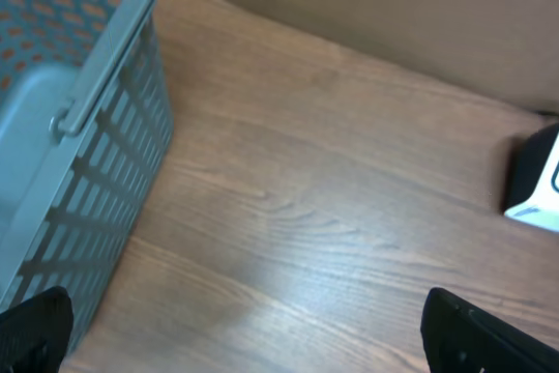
1. how far to the grey slatted basket at pixel (25, 208) from the fingertips
I need it in inches. Return JSON.
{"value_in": 5.6}
